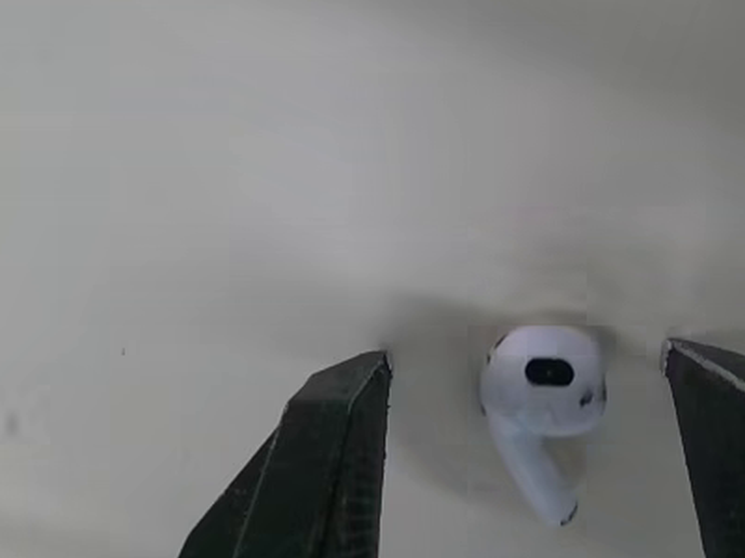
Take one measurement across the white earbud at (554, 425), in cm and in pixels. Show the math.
Physical span ~ 1.5 cm
Edge pixels: (490, 425), (593, 425)
Apparent span = 593 - 490 = 103 px
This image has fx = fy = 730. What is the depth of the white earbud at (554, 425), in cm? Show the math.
Depth = focal length * physical span / apparent span = 730 * 1.5 / 103 = 10.6 cm
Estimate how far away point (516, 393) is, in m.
0.10
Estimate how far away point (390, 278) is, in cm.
10.4
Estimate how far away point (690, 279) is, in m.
0.10
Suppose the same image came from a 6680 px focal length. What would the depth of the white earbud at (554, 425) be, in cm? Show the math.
Depth = focal length * physical span / apparent span = 6680 * 1.5 / 103 = 97.3 cm
